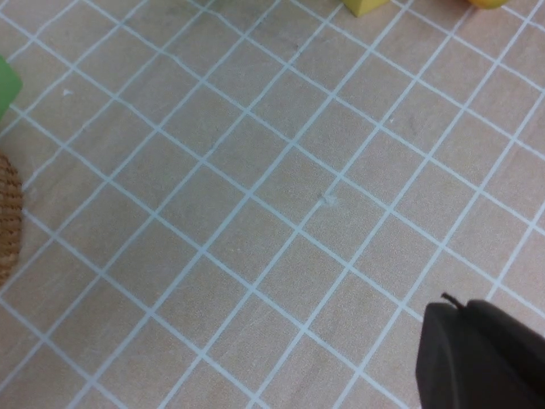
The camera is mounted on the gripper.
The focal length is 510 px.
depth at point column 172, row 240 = 32.1 cm
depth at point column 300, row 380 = 29.6 cm
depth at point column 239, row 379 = 29.4 cm
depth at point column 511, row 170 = 35.2 cm
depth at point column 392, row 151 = 35.2 cm
